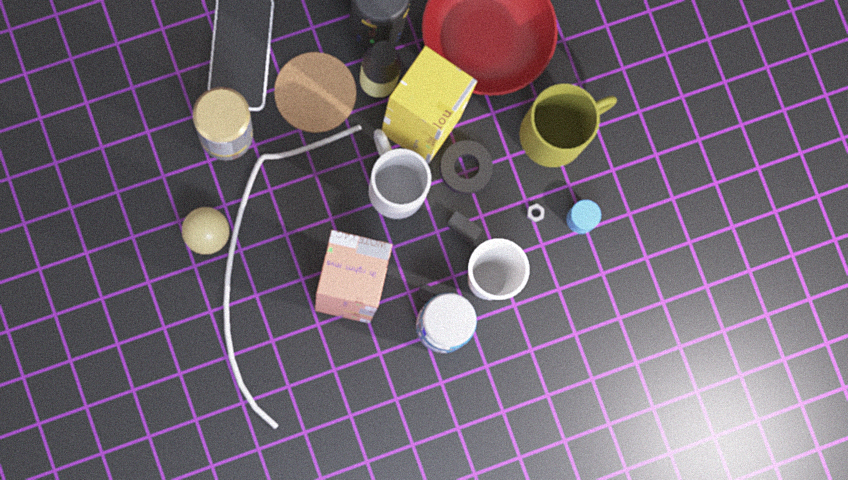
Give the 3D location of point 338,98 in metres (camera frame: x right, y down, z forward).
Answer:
(-0.107, -0.177, 1.991)

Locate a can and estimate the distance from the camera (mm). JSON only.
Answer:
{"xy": [223, 123], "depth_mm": 1857}

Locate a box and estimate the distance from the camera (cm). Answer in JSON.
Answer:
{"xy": [427, 104], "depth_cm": 179.5}

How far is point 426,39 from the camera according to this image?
1974mm

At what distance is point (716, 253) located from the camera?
2.00m

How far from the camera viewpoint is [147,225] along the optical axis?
195.6 centimetres

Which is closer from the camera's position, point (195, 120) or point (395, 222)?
point (195, 120)

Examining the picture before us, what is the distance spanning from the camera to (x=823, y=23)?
6.747 feet

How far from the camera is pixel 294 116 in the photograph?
6.509ft

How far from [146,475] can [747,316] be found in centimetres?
76.7

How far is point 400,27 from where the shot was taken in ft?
6.38

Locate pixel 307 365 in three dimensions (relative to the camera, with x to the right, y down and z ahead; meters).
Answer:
(-0.142, 0.153, 1.948)

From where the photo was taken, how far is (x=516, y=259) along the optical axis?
190.2 centimetres

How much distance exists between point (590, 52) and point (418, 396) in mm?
489

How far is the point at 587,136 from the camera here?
1.97 m

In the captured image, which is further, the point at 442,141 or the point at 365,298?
the point at 442,141

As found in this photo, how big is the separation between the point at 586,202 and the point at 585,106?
0.12 m

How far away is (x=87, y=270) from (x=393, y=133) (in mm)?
409

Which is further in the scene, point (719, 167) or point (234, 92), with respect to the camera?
point (719, 167)
